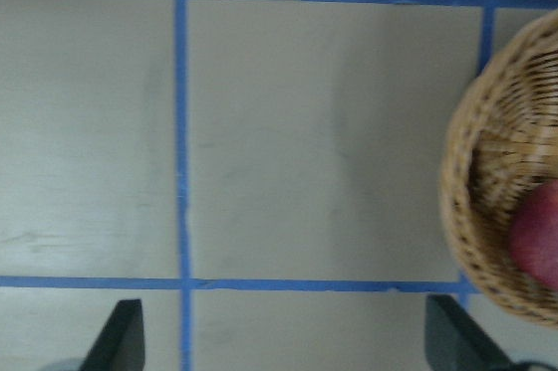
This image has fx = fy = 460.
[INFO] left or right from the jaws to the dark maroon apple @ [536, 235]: Right
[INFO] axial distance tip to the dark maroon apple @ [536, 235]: 161 mm
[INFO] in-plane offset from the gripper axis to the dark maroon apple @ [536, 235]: Right by 190 mm; down by 27 mm
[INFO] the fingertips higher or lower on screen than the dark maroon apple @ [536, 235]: Lower
